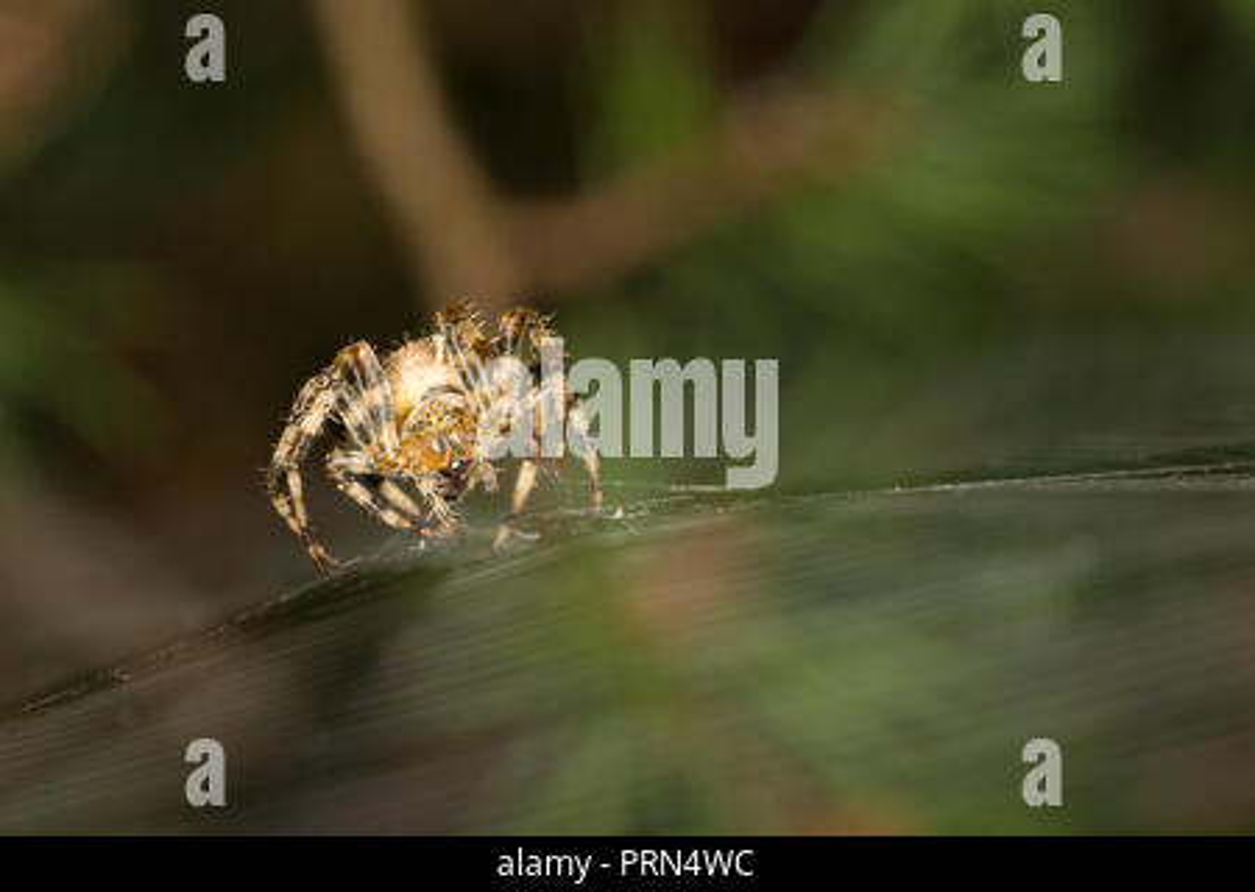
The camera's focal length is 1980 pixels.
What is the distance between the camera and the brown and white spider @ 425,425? approx. 3.7 inches
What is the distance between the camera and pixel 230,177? approx. 4.1 inches
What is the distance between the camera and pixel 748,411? approx. 3.7 inches
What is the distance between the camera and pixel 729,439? approx. 3.6 inches
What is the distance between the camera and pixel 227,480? approx. 4.2 inches
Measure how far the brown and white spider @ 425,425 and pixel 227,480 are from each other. approx. 0.7 inches
